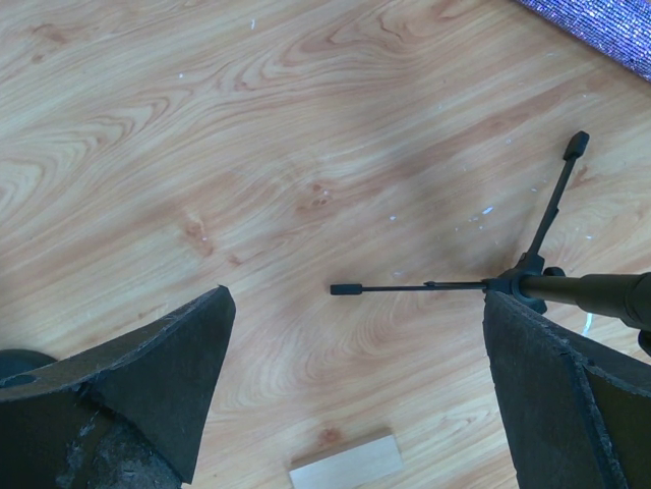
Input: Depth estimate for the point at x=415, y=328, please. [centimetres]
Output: 31.3cm
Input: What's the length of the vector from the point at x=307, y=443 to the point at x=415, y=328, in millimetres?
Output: 112mm
